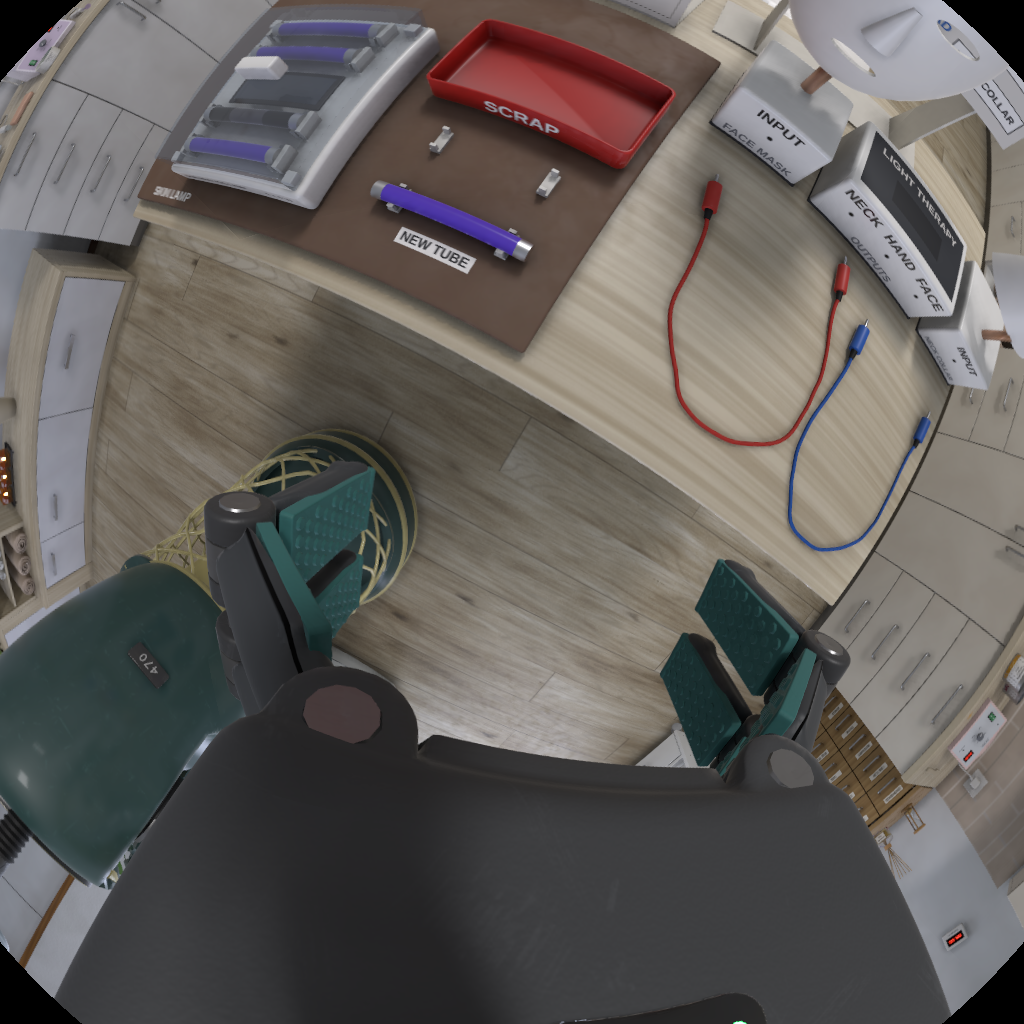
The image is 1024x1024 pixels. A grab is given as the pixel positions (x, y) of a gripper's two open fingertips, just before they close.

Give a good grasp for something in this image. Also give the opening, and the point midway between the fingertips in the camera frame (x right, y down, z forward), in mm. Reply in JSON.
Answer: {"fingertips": [[412, 144], [473, 139]], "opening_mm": 51, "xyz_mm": [-57, -305, 229]}

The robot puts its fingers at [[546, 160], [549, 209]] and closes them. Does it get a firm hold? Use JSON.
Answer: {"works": true}

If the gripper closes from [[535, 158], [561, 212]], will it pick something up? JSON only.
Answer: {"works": true}

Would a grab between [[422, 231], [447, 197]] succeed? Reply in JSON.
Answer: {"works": true}

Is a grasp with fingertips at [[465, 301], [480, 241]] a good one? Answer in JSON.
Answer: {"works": false, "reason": "finger_hits_object"}

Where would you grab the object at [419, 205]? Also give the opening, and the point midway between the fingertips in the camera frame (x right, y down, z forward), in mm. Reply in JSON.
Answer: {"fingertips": [[438, 238], [462, 202]], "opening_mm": 36, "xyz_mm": [-48, -226, 253]}

